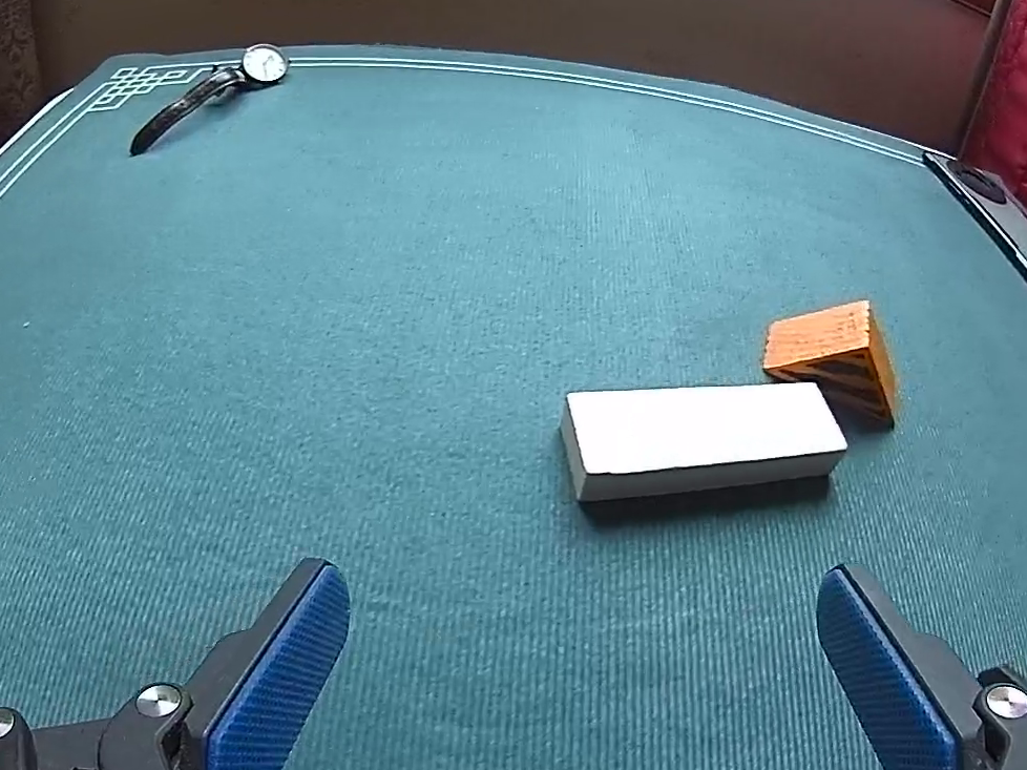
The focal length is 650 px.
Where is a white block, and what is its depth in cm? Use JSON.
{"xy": [632, 443], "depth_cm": 18.5}
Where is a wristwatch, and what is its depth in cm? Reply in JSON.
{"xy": [265, 64], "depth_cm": 33.8}
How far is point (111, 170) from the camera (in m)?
0.265
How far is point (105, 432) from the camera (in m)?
0.170
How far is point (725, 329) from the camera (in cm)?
25.0
